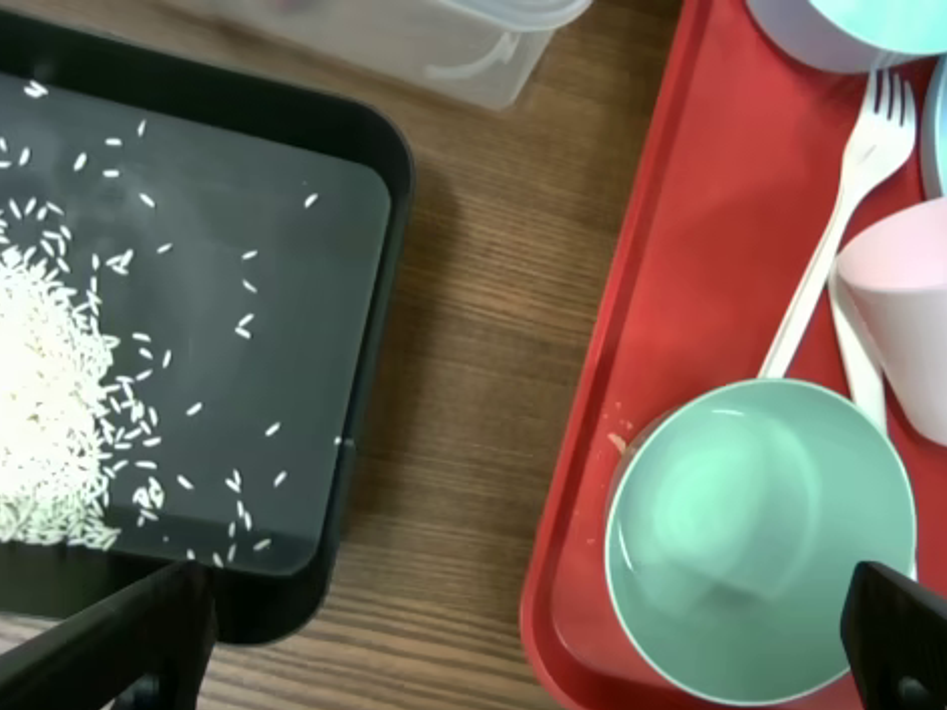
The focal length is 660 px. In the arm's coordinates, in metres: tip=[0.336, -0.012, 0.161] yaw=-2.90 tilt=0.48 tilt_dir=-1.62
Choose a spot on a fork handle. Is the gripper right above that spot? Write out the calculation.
Fork handle: at (811, 284)
Going straight down, the gripper lands at: (468, 449)
Offset right in the picture ≈ 0.147 m
Offset up in the picture ≈ 0.070 m
Picture right, in the arm's axes = (cos(yaw), sin(yaw)) = (cos(-2.90), sin(-2.90)) = (-0.971, -0.239)
Picture up, in the arm's axes = (-sin(yaw), cos(yaw)) = (0.239, -0.971)
Move = offset right × picture right + offset up × picture up = 0.147 × (-0.971, -0.239) + 0.070 × (0.239, -0.971) = (-0.126, -0.103) m
Goal = tip + move = (0.336, -0.012) + (-0.126, -0.103) = (0.210, -0.115) m
Length of the move = √((-0.126)² + (-0.103)²) = 0.163 m
Lined up (within 0.02 m)? 0.163 ≥ 0.02, so no
